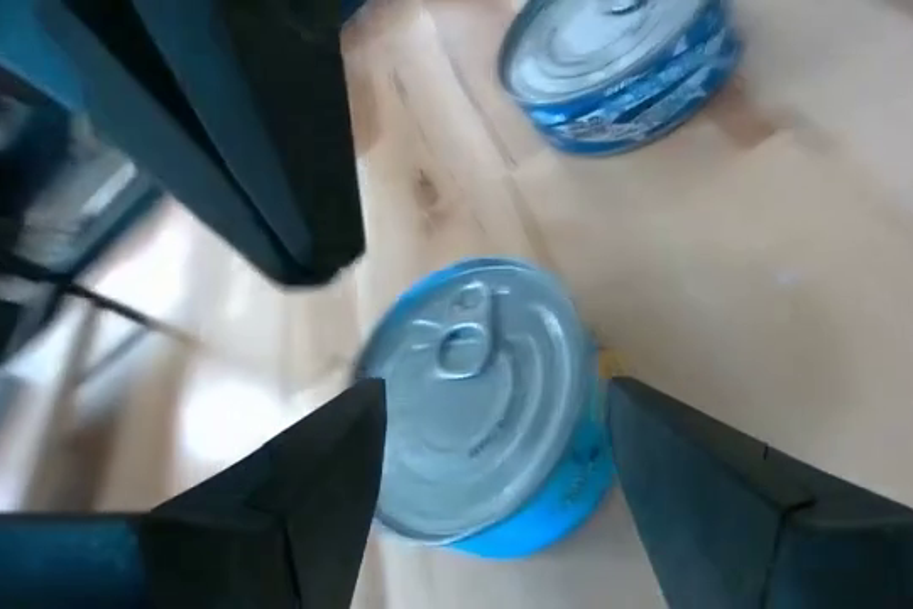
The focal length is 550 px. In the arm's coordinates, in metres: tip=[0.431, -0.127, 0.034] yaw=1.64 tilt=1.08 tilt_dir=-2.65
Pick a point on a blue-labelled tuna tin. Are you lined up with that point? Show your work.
Blue-labelled tuna tin: pixel (481, 352)
Going straight down, the gripper lands at: (503, 405)
Offset right in the picture: about -0.006 m
Offset up in the picture: about 0.013 m
Picture right, in the arm's axes = (cos(yaw), sin(yaw)) = (cos(1.64), sin(1.64)) = (-0.069, 0.998)
Picture up, in the arm's axes = (-sin(yaw), cos(yaw)) = (-0.998, -0.069)
Move = offset right * picture right + offset up * picture up = -0.006 * (-0.069, 0.998) + 0.013 * (-0.998, -0.069) = (-0.013, -0.007) m
Target = tip + move = (0.431, -0.127) + (-0.013, -0.007) = (0.418, -0.134) m
Distance to move = sqrt((-0.013)^2 + (-0.007)^2) = 0.015 m
Lined up (within 0.02 m)? 0.015 < 0.02, so yes
